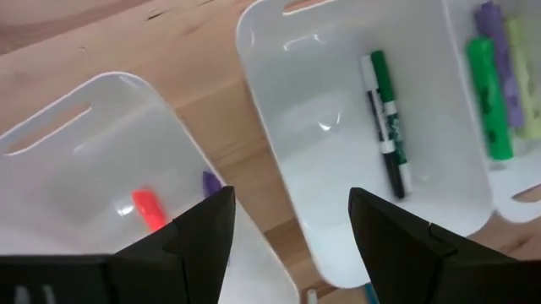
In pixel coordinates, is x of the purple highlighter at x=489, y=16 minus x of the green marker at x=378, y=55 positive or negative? positive
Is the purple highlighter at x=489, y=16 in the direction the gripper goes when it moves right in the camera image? yes
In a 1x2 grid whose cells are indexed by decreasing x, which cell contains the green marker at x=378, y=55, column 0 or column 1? column 0
